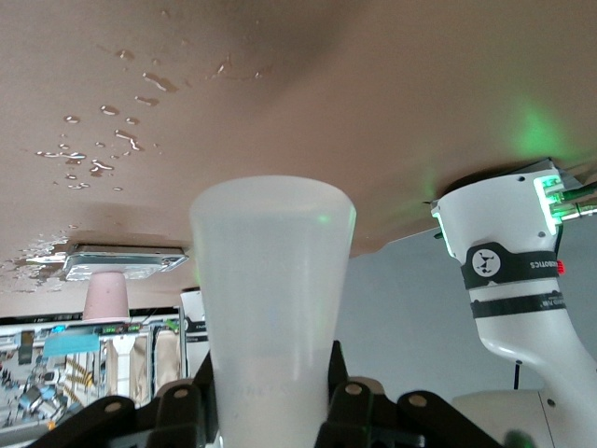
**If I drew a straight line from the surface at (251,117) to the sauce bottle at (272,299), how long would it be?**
~21.8 centimeters

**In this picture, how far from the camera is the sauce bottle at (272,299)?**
~12.9 centimeters

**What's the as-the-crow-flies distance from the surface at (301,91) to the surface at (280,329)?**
~20.9 centimeters

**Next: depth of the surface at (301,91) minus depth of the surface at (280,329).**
~15.4 centimeters

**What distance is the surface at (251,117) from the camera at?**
~30.8 centimeters

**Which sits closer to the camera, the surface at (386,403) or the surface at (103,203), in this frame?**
the surface at (386,403)

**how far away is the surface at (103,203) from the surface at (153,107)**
~22.8 centimeters

